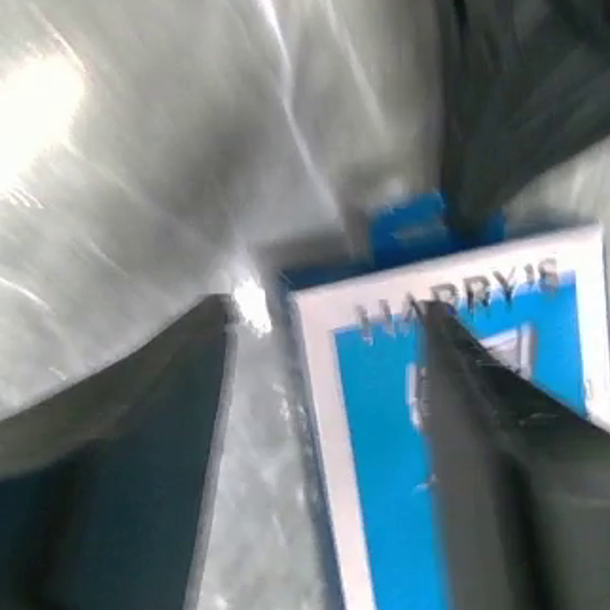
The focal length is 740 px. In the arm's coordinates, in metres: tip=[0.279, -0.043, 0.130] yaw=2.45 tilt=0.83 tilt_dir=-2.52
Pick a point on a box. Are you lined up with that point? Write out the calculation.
Box: pixel (527, 294)
Going straight down, the gripper lands at: (250, 248)
Offset right in the image ≈ 0.092 m
Offset up in the image ≈ -0.014 m
Image right, in the arm's axes = (cos(yaw), sin(yaw)) = (cos(2.45), sin(2.45)) = (-0.770, 0.638)
Image up, in the arm's axes = (-sin(yaw), cos(yaw)) = (-0.638, -0.770)
Move = offset right × image right + offset up × image up = 0.092 × (-0.770, 0.638) + (-0.014) × (-0.638, -0.770) = (-0.062, 0.069) m
Goal = tip + move = (0.279, -0.043) + (-0.062, 0.069) = (0.217, 0.026) m
Distance to move = √((-0.062)² + 0.069²) = 0.093 m
Lined up (within 0.02 m)? 0.093 ≥ 0.02, so no
